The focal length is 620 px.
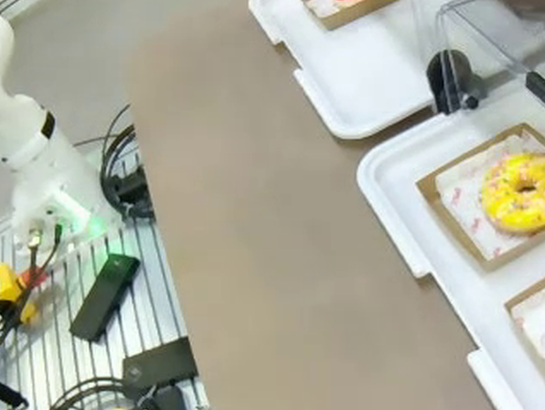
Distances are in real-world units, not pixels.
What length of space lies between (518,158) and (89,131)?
228.8cm

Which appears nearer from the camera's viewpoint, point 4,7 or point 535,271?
point 535,271

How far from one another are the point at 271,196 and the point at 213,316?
165 mm

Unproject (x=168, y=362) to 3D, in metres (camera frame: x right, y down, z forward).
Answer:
(-0.146, 0.212, 0.828)

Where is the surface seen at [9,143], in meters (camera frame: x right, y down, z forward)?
(-0.423, -0.104, 0.937)

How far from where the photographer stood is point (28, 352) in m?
0.965

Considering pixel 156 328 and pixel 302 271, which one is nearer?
pixel 302 271

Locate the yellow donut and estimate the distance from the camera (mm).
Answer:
[525,191], 583 mm

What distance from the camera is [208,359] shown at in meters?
0.636

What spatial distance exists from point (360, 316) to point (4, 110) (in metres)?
0.645

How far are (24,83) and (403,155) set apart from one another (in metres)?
3.073

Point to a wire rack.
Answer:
(84,354)

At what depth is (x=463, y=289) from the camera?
22.21 inches

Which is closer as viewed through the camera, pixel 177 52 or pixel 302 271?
pixel 302 271

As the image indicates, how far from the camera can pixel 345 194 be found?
27.67 inches

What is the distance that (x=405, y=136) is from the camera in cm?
69.2

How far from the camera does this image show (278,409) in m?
0.570

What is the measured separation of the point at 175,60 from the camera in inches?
40.88

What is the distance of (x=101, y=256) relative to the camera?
1031mm
